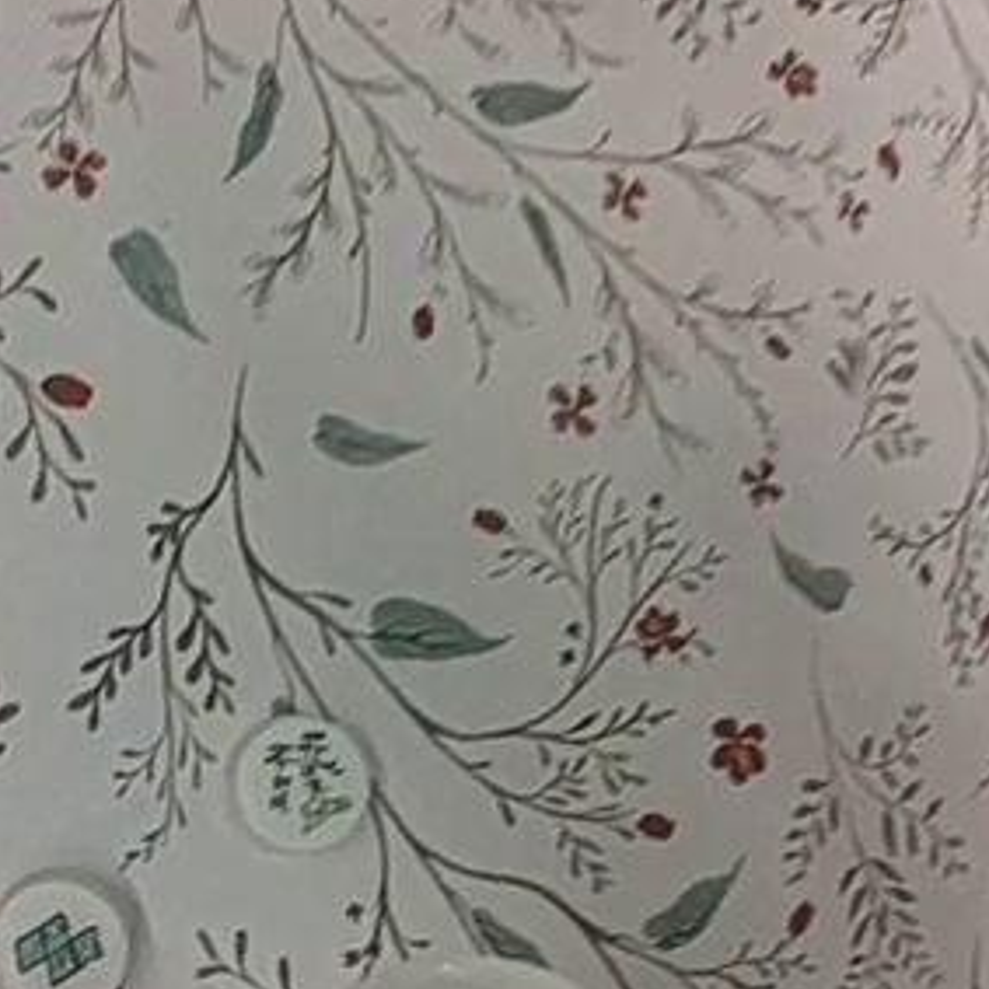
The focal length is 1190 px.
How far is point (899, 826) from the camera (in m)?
0.293
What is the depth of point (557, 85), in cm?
30.6
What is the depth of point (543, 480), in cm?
28.2
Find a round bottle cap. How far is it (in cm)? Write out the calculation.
Pixel: (298, 767)
Edges: (235, 784), (372, 784)
Span in pixels = 372 - 235 = 137 px
Real span ≈ 2.8 cm
Distance from the camera = focal length * real span / span in pixels = 1190 * 2.8 / 137 = 24.3 cm
